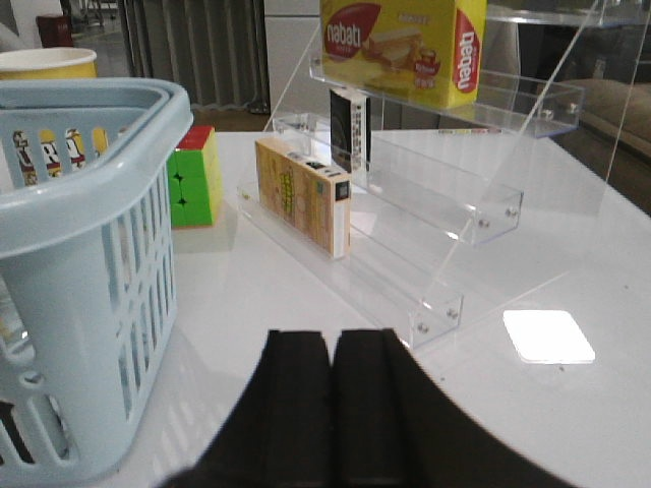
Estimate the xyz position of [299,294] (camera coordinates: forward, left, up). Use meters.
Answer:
(0.456, 0.021, -0.057)

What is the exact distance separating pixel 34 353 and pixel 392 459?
212 mm

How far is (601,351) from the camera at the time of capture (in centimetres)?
38.3

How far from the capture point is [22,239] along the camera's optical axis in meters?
0.18

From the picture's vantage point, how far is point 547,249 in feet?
1.71

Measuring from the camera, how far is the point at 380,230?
551 millimetres

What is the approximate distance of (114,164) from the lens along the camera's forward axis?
0.699ft

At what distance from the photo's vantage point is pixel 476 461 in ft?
0.22

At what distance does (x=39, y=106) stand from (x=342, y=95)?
25.8cm

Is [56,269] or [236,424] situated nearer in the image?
[236,424]

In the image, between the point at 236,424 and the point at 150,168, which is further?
the point at 150,168

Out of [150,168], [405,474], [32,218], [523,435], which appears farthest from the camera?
[523,435]

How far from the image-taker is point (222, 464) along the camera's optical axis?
0.07m

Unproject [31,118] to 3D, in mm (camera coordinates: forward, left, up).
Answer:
(366, 211, 83)

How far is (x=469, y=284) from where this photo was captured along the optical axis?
46.7 centimetres

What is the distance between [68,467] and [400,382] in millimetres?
265

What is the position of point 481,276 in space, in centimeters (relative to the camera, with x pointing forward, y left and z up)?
(47.9, -15.2, -4.2)

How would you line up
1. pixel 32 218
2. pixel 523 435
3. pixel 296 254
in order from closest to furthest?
pixel 32 218 < pixel 523 435 < pixel 296 254

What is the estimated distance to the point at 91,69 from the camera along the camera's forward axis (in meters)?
0.53

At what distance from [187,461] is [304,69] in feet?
1.44

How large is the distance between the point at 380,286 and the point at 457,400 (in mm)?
143

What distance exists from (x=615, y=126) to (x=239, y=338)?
349mm

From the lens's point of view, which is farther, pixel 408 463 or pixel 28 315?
pixel 28 315
